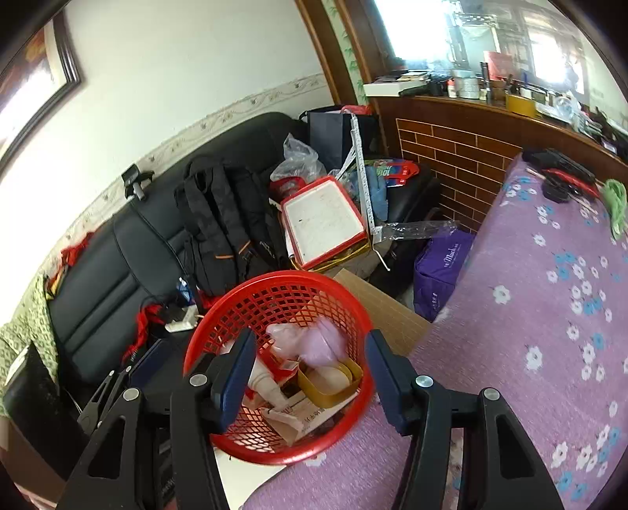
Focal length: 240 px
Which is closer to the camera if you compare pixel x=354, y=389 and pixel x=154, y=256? Closer: pixel x=354, y=389
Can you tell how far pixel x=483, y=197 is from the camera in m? I'd say 0.709 m.
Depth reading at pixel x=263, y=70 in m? Maybe 0.959 m.
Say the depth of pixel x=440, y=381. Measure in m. About 0.178 m.
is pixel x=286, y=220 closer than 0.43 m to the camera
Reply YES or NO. NO
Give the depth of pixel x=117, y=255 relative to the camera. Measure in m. About 0.761 m from the camera.
